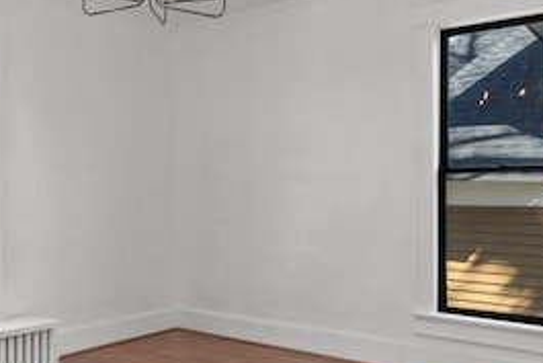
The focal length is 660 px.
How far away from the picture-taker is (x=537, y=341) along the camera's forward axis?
4595mm

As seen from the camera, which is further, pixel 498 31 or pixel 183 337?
pixel 183 337

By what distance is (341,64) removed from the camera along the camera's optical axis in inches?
221

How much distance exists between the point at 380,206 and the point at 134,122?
97.1 inches

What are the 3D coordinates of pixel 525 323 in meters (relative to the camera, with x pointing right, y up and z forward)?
(1.77, -1.00, 4.72)

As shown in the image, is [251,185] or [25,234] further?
[251,185]

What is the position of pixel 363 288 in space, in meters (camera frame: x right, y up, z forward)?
(0.74, -0.88, 5.44)

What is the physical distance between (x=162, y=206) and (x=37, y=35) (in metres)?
2.03

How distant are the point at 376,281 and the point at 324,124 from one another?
1398 mm

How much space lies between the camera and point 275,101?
6.01 metres

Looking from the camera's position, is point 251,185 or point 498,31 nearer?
point 498,31

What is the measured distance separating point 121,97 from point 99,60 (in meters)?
0.40

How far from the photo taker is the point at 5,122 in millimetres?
5095

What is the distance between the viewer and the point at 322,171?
5.70 m

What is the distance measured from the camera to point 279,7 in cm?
596

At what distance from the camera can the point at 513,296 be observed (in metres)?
4.83

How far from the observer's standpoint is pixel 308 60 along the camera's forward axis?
229 inches

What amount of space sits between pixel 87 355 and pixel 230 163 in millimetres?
2190

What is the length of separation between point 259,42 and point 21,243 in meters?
2.76

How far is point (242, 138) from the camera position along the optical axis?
6.22m

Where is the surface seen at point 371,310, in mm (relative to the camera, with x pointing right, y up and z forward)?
(803, -1055, 5385)
